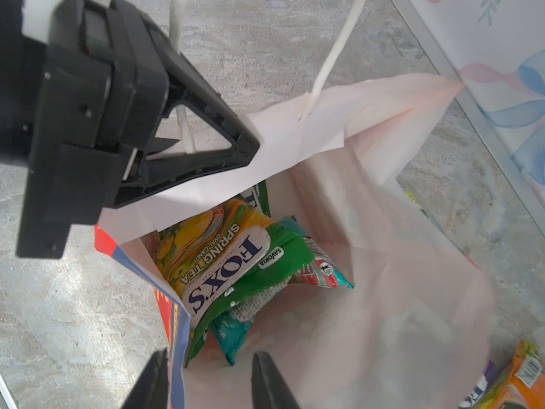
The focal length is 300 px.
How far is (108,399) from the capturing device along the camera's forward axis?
346mm

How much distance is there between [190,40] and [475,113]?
42.5cm

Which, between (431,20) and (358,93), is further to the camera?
(431,20)

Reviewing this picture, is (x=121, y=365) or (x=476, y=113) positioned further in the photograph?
(x=476, y=113)

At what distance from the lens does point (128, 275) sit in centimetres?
36.1

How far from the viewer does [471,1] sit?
0.446 meters

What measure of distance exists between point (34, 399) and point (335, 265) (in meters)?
0.392

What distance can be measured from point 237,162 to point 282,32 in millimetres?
350

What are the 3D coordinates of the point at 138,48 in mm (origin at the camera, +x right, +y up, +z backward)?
(-39, 42, -79)

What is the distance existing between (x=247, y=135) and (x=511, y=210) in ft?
1.578

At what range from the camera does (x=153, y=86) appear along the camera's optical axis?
0.238 ft

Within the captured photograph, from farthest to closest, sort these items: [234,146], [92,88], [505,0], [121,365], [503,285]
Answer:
[503,285]
[505,0]
[121,365]
[234,146]
[92,88]

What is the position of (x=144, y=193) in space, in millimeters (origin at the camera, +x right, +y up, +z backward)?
(-57, 5, -125)

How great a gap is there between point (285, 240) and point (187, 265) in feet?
0.265

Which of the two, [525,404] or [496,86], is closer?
[525,404]

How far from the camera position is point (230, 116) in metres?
0.131

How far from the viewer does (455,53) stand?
49.4 centimetres

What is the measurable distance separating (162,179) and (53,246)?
55mm

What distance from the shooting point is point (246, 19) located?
423mm

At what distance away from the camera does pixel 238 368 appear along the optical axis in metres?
0.232

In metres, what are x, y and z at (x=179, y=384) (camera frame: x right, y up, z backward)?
(-0.048, -0.086, -0.148)

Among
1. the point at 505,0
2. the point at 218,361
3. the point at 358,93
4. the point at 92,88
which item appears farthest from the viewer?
the point at 505,0

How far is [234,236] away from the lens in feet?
0.757
